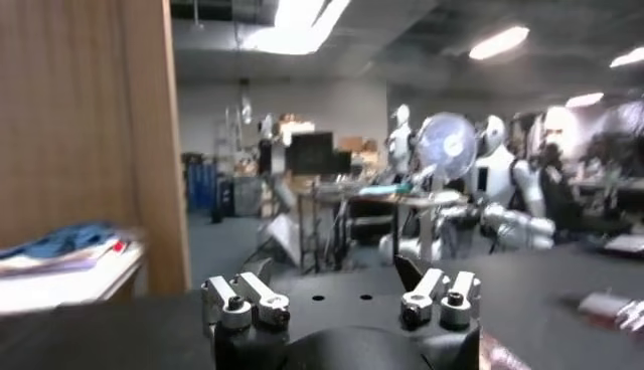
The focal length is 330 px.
estimated width of the fan:
0.3 meters
